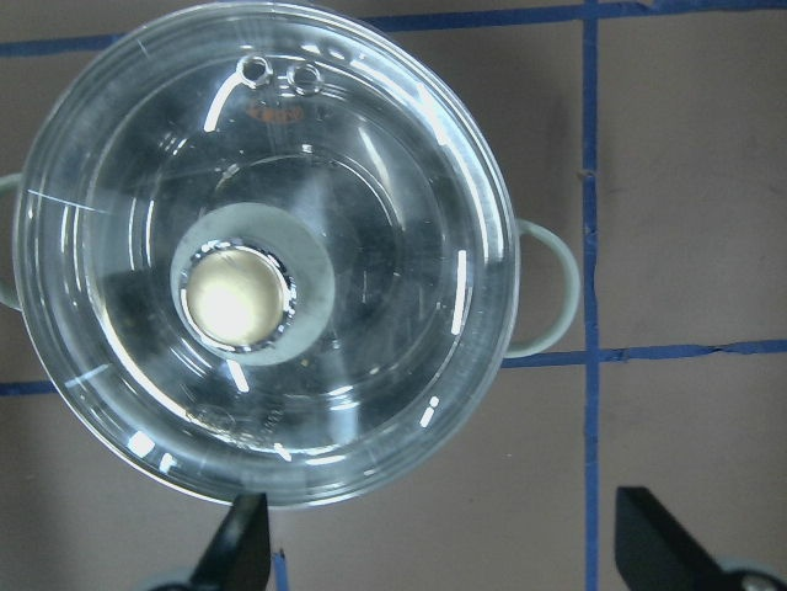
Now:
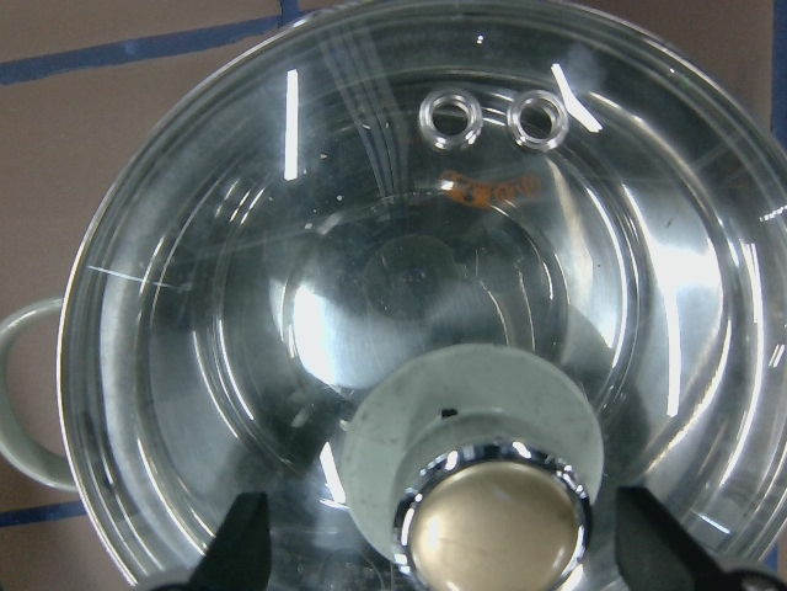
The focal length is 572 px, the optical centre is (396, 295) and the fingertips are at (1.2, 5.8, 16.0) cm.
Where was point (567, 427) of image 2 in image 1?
[310, 262]
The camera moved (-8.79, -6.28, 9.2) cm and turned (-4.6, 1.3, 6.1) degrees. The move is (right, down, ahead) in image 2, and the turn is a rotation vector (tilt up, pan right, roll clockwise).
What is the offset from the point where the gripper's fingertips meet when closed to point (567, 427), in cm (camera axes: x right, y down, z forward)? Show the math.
In image 1: (310, 262)
Lens distortion: small
Without the rotation = (310, 262) rotated by (4.6, -1.3, -6.1) degrees = (291, 226)
Disparity in x = 291 − 567 = -276 px
Pixels from centre = 291 − 396 = -105 px
Depth = (focal length × move right − pixels from centre × move ahead) / disparity = (572 × (-8.79) − (-105) × 9.2) / (-276) = (-5027.88 − (-966)) / (-276) = -4061.88 / (-276) = 14.7 cm
Right of the camera = (x − centre x) × depth / focal length = (567 − 396) × 14.7 / 572 = 4.4 cm
Down from the camera = (y − centre y) × depth / focal length = (427 − 295) × 14.7 / 572 = 3.4 cm
From the fingertips = (right, down, depth) − fingertips = (4.4, 3.4, 14.7) − (1.2, 5.8, 16.0) = (3.2, -2.4, -1.3) cm
Would closing now pinch that exact spot? no
